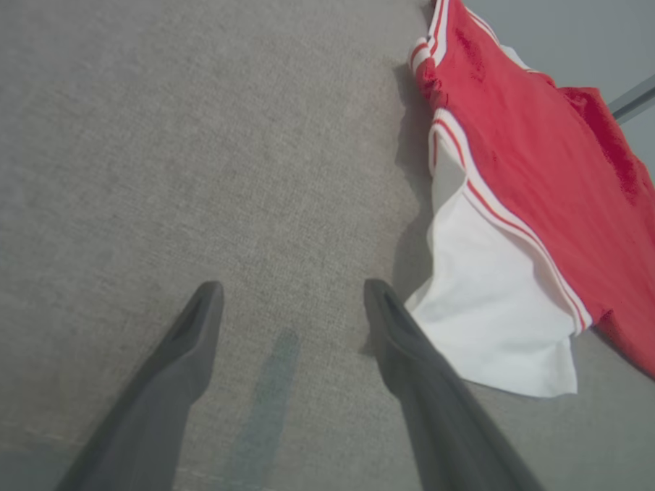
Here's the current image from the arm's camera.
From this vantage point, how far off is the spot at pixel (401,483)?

133 millimetres

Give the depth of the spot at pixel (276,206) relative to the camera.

143 millimetres

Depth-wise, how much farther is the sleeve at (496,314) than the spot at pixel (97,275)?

78 millimetres

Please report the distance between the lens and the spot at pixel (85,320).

97 millimetres

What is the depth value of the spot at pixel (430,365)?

74 millimetres

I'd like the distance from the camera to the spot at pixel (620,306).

260 millimetres

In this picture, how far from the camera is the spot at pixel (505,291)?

185 millimetres

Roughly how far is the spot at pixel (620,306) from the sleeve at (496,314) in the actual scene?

148 millimetres

